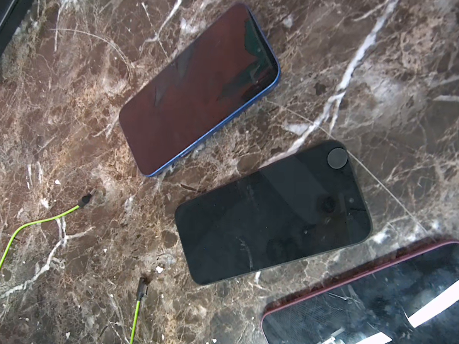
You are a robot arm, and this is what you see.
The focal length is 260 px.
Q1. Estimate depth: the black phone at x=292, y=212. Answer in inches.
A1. The black phone at x=292, y=212 sits about 7.8 in away.

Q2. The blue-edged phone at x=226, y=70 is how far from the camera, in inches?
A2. 8.3 in from the camera.

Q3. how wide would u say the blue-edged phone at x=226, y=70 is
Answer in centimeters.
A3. About 7.2 cm across.

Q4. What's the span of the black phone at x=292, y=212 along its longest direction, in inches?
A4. That's around 5.8 in.

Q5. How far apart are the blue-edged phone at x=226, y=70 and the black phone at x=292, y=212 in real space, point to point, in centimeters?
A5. approx 11.9 cm

